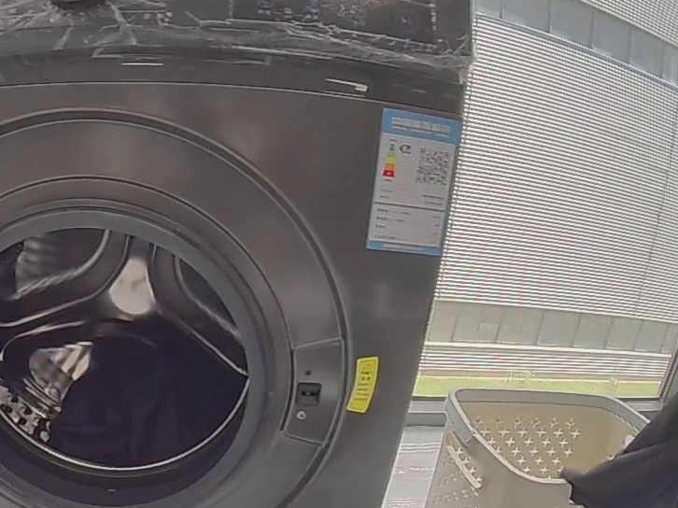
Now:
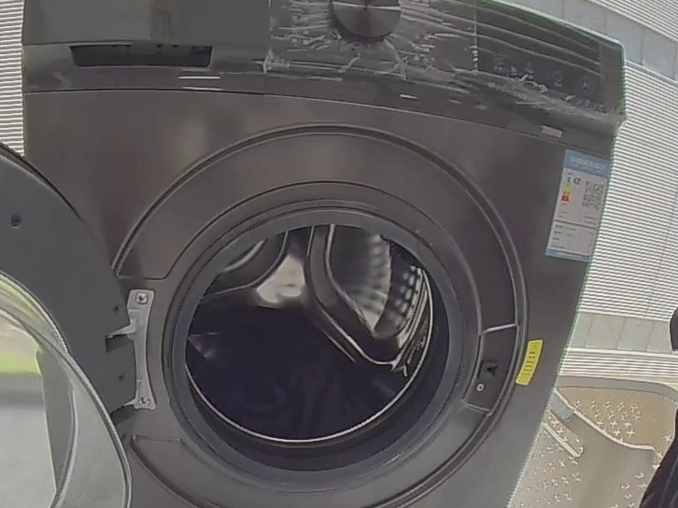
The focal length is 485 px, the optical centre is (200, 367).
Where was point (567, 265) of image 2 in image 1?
[401, 261]
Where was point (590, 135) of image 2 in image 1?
[418, 87]
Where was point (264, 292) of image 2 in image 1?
[120, 302]
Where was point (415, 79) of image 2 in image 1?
[151, 42]
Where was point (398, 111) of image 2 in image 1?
[137, 85]
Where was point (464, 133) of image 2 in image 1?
[229, 101]
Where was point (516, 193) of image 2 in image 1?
[315, 171]
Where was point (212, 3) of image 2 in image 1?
out of view
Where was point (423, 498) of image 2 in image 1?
out of view
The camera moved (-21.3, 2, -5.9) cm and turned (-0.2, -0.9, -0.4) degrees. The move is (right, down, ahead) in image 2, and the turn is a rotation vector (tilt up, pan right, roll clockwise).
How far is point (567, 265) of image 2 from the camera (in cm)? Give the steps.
Same point in image 1: (401, 261)
Lens distortion: too large to triangulate
Depth ≈ 43.1 cm
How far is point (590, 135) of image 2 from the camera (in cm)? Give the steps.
Same point in image 1: (418, 87)
Lens distortion: too large to triangulate
Depth ≈ 37.2 cm
